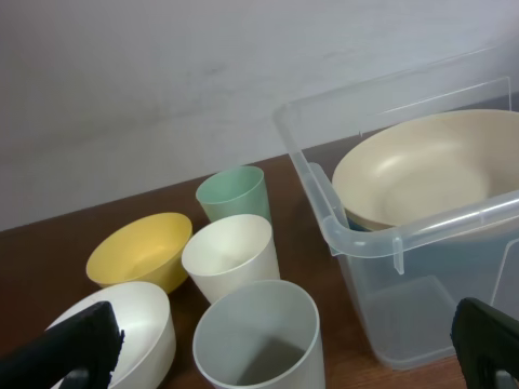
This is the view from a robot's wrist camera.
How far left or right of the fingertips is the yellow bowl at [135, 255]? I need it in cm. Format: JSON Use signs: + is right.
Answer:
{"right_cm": -19.0}
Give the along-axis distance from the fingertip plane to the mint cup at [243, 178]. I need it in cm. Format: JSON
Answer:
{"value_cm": 29.5}
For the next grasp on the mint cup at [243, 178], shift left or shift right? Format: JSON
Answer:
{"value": "left"}
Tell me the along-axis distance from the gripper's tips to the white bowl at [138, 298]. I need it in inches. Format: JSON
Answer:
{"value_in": 7.1}
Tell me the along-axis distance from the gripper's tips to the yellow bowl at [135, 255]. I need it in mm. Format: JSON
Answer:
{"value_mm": 282}
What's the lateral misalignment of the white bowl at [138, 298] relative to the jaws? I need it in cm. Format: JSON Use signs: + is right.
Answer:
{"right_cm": -14.1}
